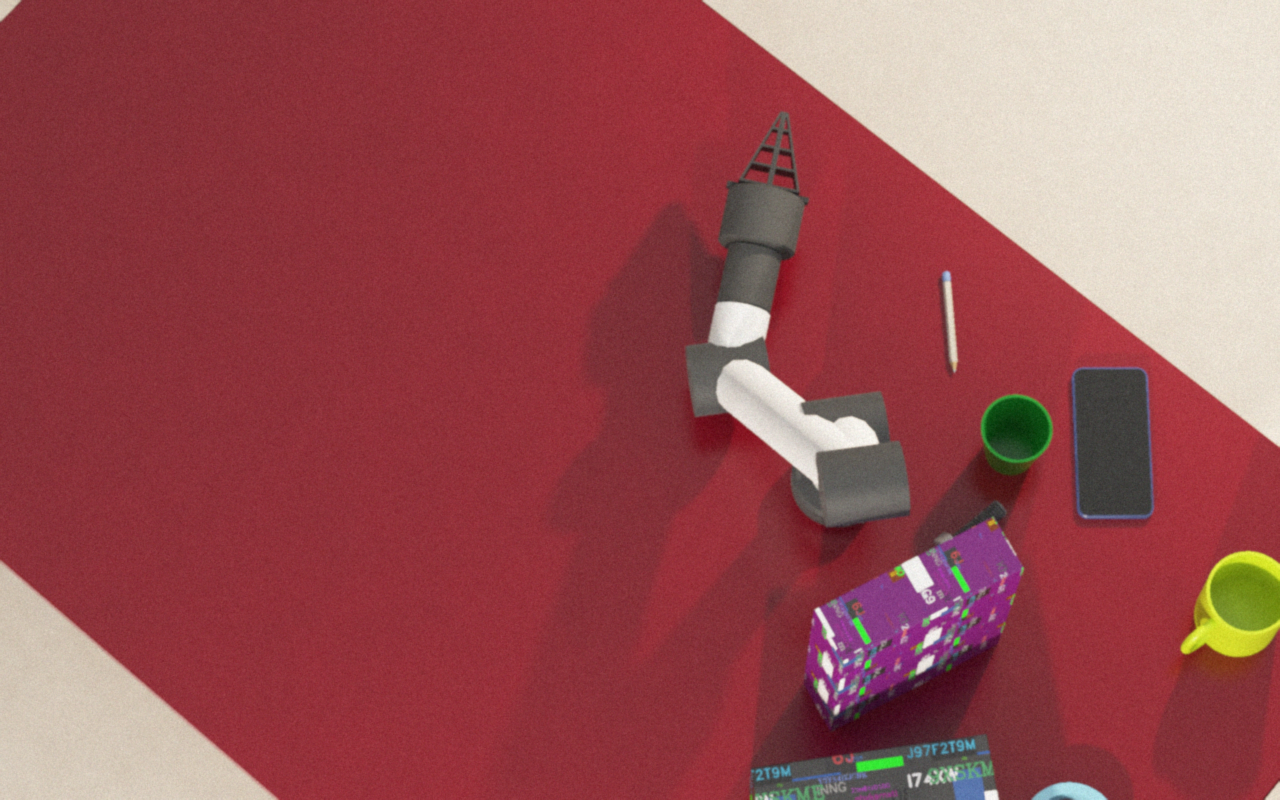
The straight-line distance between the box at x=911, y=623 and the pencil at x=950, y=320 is 0.5 m.
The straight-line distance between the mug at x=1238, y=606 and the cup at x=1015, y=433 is 0.3 m.
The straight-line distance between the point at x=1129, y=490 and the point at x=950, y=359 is 0.2 m.
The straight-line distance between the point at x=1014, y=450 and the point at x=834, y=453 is 0.3 m.
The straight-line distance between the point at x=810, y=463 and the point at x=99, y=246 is 0.8 m.
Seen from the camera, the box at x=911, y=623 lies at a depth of 3.4 m.
